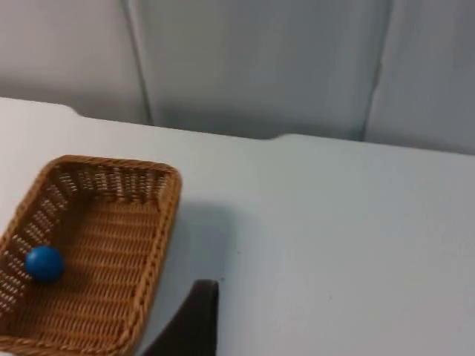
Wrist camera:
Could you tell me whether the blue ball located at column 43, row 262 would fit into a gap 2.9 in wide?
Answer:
yes
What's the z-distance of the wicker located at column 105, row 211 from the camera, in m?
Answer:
~0.639 m
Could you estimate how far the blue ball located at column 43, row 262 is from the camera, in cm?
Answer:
~52.6 cm
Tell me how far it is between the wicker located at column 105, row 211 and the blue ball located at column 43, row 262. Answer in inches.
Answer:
~5.2 in
